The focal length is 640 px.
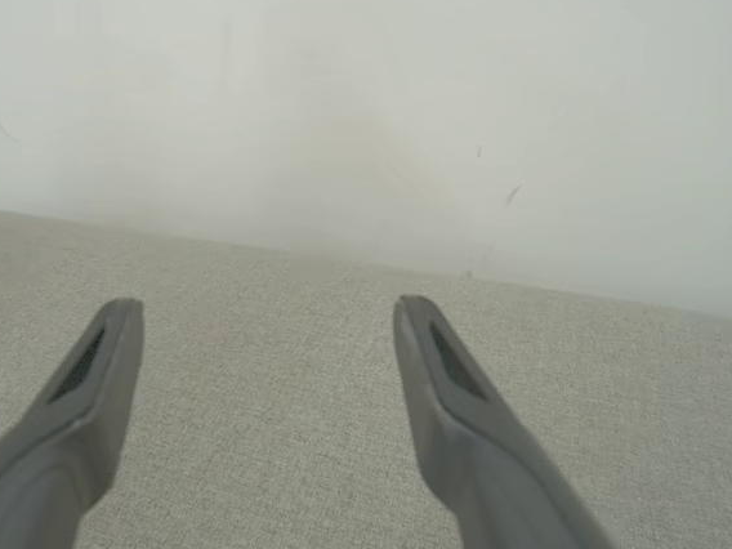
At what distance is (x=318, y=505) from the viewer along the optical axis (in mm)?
276

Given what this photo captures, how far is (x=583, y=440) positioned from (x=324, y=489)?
12.5cm

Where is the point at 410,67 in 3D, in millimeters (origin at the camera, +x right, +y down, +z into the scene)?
(35, -168, 511)

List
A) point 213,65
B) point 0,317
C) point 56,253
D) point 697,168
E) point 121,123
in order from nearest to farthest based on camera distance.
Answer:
point 0,317, point 56,253, point 697,168, point 213,65, point 121,123

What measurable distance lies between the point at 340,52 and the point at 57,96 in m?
0.316

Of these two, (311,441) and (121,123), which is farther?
(121,123)

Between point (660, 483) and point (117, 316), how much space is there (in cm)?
27.5

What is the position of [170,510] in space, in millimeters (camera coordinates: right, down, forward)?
(-85, 103, 271)

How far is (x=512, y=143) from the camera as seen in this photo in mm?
524

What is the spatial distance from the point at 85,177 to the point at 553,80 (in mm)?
484

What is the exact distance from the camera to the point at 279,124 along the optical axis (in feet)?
1.863

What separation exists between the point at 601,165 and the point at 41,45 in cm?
53.3

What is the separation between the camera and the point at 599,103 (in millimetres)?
491

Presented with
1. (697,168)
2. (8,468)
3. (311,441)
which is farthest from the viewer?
(697,168)

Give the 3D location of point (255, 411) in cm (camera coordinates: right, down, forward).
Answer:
(-5.6, 6.9, 31.9)

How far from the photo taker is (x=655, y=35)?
457mm

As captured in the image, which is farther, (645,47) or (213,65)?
(213,65)

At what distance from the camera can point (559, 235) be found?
55.9 cm

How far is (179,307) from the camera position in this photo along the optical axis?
0.395m

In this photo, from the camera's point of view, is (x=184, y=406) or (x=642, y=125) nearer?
(x=184, y=406)

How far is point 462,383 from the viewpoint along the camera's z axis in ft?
0.306

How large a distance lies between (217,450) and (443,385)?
23.3 cm

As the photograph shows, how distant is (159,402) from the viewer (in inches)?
12.63
